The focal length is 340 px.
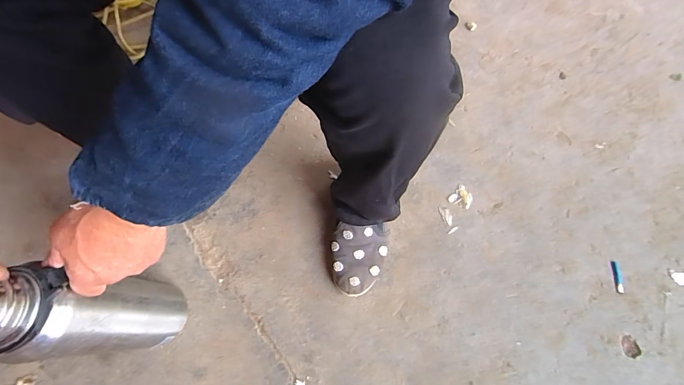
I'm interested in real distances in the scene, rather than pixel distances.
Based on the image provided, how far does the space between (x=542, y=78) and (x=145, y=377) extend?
884 millimetres

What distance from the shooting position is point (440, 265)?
1.809 ft

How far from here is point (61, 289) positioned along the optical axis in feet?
0.968

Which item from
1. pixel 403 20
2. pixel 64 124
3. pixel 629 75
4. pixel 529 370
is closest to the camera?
pixel 403 20

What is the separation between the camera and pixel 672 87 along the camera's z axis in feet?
2.543

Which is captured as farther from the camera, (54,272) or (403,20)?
(54,272)

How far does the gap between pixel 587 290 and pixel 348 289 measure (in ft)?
1.211

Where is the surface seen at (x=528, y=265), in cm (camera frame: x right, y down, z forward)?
(30.0, 11.8, 55.3)

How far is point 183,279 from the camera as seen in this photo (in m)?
0.535

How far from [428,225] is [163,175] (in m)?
0.448

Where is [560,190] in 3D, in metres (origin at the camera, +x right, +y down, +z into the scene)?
(0.389, -0.003, 0.614)

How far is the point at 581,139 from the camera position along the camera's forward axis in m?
0.663

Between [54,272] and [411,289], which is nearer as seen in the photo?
[54,272]

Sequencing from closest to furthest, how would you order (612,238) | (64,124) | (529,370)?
(64,124)
(529,370)
(612,238)

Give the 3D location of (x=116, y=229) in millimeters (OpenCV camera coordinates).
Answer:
(-178, 29, 272)

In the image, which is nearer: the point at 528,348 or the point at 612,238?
the point at 528,348

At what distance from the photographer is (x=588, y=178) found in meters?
0.626

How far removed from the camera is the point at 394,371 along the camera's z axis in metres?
0.488

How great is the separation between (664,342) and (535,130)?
1.270ft

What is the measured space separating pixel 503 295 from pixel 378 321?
0.199m

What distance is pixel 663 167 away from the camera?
25.03 inches

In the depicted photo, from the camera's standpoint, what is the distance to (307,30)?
16.1cm

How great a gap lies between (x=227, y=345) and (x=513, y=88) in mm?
716
